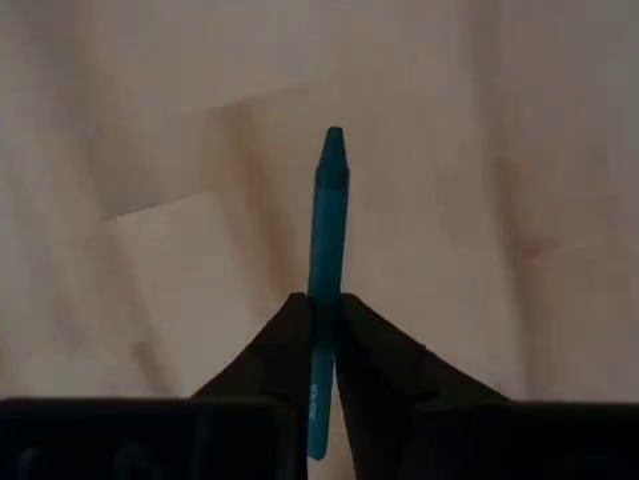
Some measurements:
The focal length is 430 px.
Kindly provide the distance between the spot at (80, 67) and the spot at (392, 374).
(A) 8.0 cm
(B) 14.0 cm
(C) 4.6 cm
B
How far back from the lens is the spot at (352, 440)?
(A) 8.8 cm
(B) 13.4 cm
A
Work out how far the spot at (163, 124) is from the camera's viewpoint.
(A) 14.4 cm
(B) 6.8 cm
A
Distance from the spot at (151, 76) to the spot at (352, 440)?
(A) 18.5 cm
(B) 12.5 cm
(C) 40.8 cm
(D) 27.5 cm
B
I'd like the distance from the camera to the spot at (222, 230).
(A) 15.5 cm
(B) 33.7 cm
A
